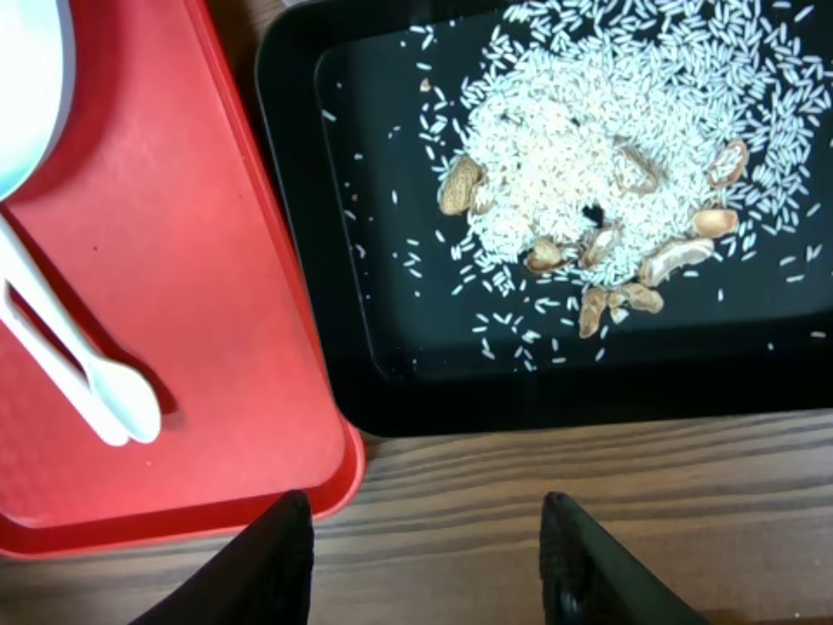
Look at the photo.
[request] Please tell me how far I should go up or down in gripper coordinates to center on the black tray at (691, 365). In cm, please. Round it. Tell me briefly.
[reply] Shift 6 centimeters down.
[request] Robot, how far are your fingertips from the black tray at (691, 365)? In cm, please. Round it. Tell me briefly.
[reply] I estimate 21 centimeters.
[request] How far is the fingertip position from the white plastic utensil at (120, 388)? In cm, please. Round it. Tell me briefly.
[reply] Distance is 28 centimeters.
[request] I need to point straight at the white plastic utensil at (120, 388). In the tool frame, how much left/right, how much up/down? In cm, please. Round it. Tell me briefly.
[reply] It's 17 centimeters left and 10 centimeters down.
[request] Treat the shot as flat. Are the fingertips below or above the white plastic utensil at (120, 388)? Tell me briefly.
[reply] The fingertips appear below the white plastic utensil at (120, 388) in the shot.
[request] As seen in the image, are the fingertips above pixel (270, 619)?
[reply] Yes.
